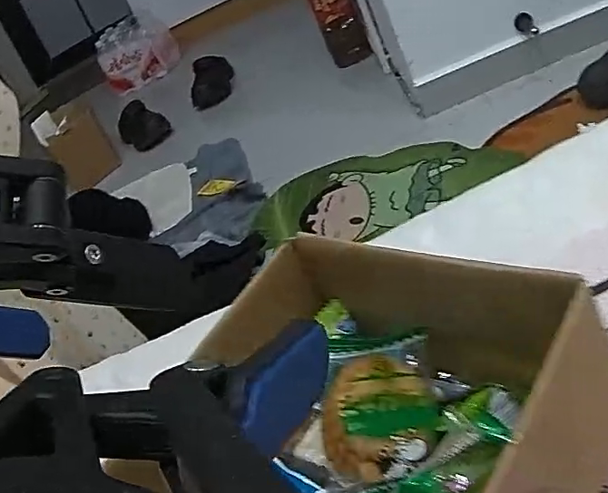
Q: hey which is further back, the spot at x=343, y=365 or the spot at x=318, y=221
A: The spot at x=318, y=221
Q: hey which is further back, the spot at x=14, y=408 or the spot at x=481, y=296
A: The spot at x=481, y=296
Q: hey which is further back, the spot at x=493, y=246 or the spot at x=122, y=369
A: The spot at x=122, y=369
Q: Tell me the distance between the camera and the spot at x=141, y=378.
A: 0.43 meters
